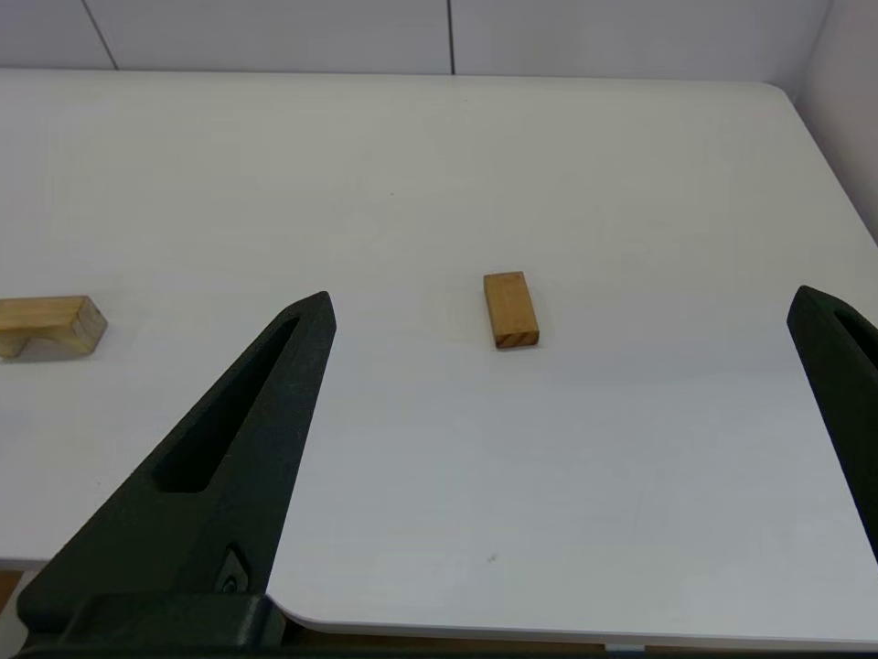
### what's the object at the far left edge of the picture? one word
block

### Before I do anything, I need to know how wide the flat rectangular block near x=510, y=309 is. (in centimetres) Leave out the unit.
3.1

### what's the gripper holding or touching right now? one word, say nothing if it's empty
nothing

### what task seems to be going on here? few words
picking up wooden blocks

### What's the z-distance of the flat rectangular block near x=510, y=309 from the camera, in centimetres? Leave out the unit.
39.9

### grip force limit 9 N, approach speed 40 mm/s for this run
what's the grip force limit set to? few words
9 N

